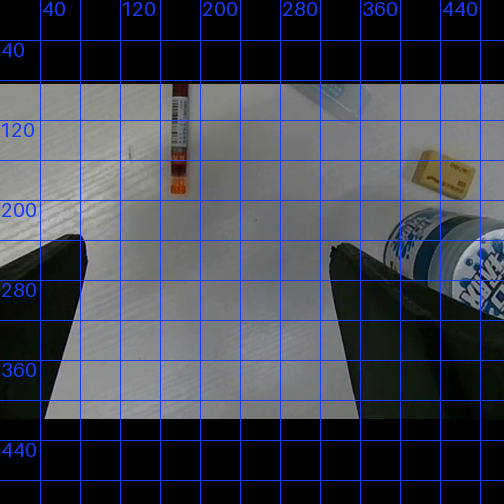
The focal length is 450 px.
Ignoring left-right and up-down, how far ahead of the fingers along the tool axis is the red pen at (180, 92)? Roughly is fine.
Around 14 centimeters
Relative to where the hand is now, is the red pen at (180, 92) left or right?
Left
